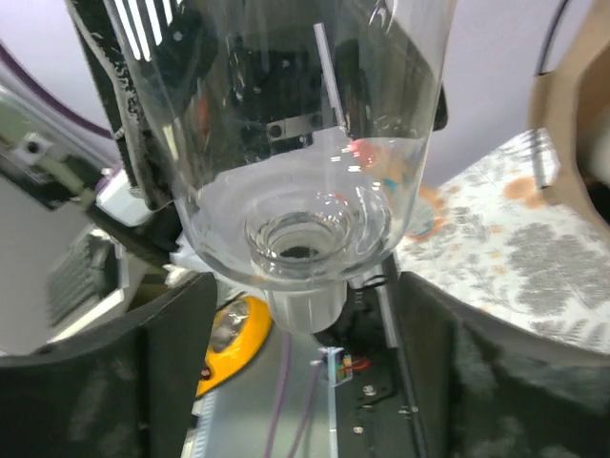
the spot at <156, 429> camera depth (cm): 9.0
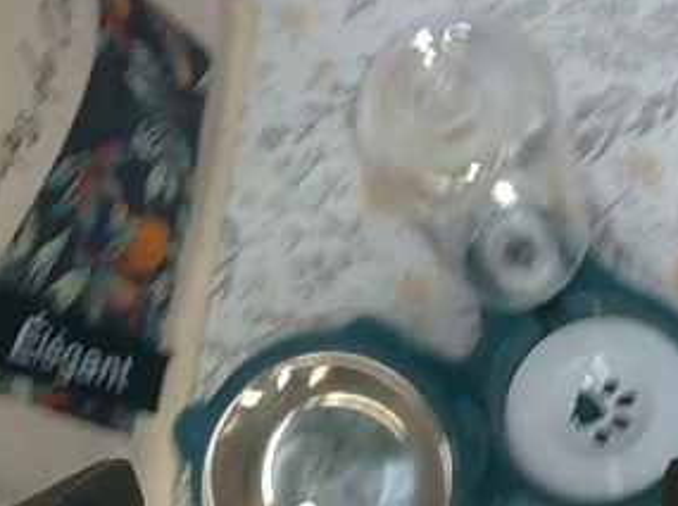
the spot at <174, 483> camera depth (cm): 51.5
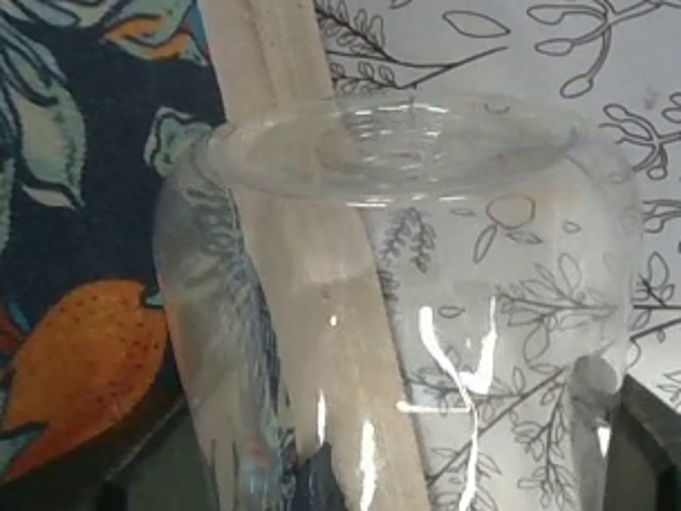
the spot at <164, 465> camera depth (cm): 10.2
